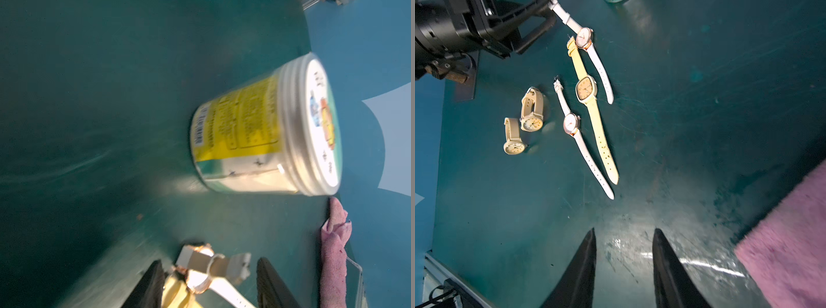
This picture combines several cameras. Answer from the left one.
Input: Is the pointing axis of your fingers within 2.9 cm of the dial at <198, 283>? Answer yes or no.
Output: no
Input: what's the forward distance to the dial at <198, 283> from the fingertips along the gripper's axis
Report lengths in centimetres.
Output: 2.2 cm
